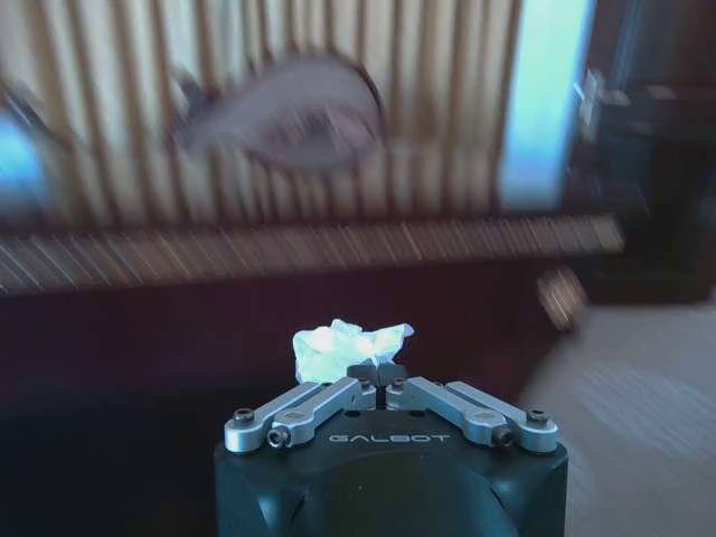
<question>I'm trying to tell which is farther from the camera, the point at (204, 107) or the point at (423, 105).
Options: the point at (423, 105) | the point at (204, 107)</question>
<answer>the point at (423, 105)</answer>
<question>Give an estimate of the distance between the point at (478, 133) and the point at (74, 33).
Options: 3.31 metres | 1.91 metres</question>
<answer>1.91 metres</answer>
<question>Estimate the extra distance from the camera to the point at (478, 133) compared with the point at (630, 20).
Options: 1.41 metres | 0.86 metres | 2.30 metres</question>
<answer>0.86 metres</answer>
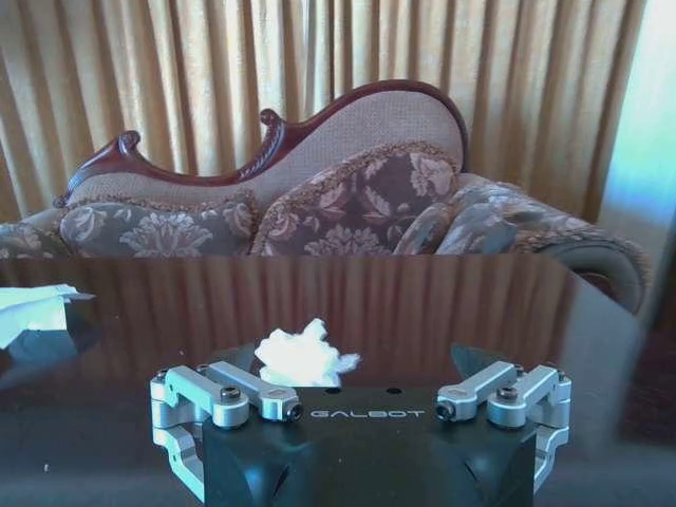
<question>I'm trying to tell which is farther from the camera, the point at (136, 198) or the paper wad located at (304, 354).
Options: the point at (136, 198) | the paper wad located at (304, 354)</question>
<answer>the point at (136, 198)</answer>
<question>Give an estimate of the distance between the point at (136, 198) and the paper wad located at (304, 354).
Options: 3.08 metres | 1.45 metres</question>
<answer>1.45 metres</answer>
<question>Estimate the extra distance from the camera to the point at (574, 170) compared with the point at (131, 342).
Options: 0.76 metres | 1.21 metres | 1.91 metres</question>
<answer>1.91 metres</answer>
